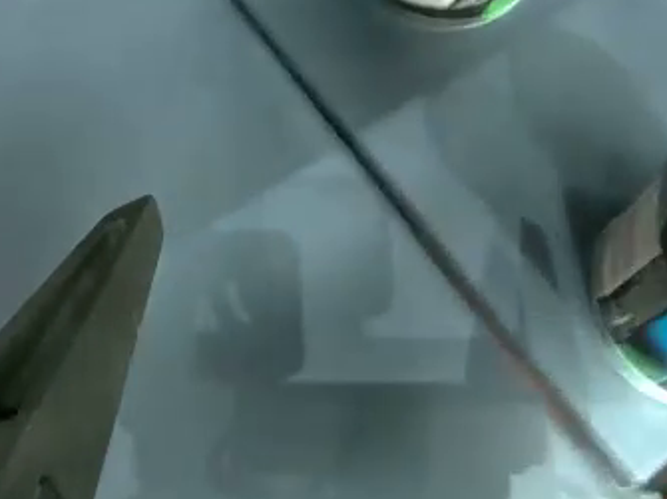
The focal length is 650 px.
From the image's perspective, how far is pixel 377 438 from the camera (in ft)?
0.605

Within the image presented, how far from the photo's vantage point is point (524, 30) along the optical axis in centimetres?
23.4

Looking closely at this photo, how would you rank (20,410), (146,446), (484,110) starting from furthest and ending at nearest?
1. (484,110)
2. (146,446)
3. (20,410)

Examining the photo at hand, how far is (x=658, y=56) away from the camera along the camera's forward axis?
229 mm

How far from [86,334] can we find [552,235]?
154mm

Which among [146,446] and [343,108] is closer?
[146,446]

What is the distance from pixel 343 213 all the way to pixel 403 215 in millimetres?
19

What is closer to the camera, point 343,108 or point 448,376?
point 448,376

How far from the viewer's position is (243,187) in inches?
8.41

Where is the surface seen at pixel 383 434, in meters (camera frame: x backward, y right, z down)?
(-0.185, 0.014, 0.052)

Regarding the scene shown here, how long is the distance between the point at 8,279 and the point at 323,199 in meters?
0.098

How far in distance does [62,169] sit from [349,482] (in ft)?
0.438

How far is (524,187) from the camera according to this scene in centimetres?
21.2

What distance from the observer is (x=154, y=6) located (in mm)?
241

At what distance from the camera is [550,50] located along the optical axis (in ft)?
0.757

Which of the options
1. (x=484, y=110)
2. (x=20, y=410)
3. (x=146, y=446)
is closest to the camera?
(x=20, y=410)

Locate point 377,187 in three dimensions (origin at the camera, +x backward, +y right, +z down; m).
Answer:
(-0.214, 0.014, -0.020)

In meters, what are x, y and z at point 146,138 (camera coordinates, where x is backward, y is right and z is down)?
(-0.221, -0.062, -0.037)

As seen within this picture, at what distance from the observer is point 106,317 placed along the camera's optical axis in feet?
0.328

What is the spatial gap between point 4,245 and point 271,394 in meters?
0.095

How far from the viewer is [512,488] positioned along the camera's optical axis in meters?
0.178

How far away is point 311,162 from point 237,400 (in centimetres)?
7.9

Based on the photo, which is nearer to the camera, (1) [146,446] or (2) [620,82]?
(1) [146,446]
